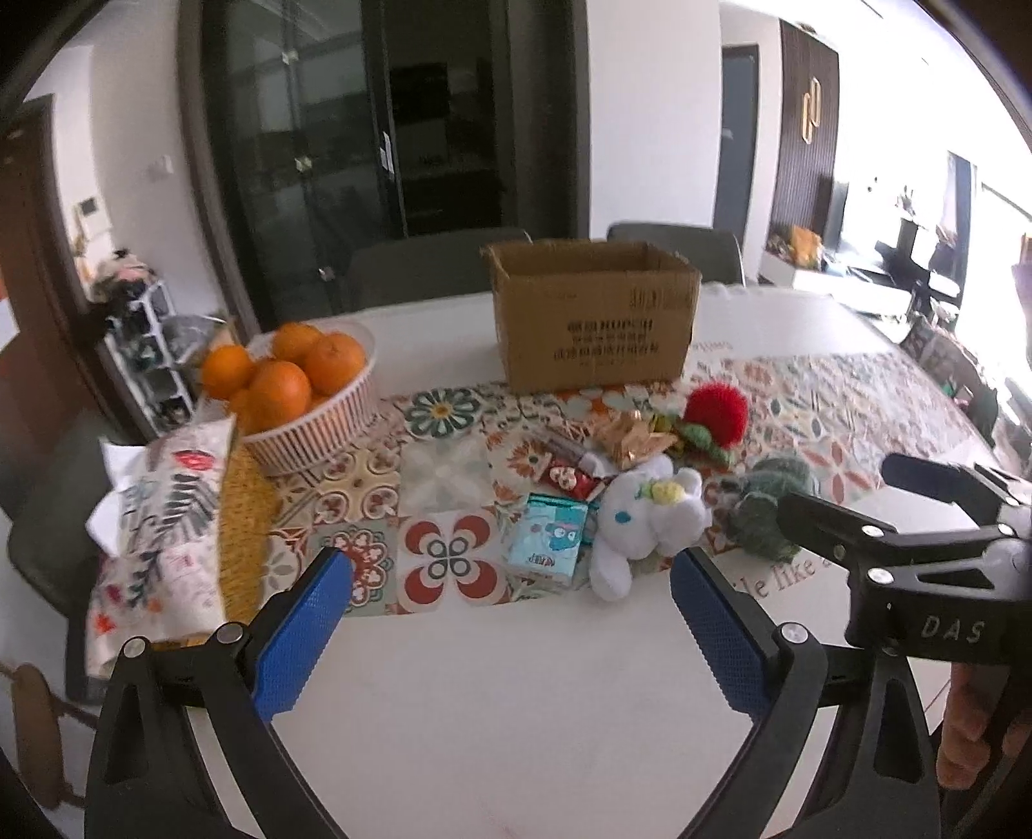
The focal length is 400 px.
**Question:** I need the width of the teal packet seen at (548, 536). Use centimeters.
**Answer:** 5.6 cm

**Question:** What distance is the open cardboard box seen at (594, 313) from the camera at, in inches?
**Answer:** 16.1 in

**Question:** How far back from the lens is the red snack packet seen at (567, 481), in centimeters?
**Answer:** 36.2 cm

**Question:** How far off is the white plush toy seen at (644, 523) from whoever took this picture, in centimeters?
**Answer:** 28.9 cm

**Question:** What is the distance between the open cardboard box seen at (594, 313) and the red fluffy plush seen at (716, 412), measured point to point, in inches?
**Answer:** 6.6 in

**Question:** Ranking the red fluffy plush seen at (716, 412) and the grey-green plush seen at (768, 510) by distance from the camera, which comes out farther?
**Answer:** the red fluffy plush

